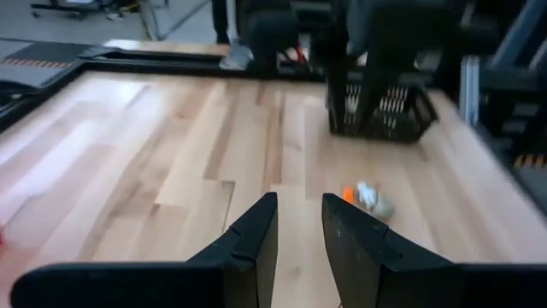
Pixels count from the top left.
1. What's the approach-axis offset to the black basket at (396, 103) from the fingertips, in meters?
Roughly 0.375 m
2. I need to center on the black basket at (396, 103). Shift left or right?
Right
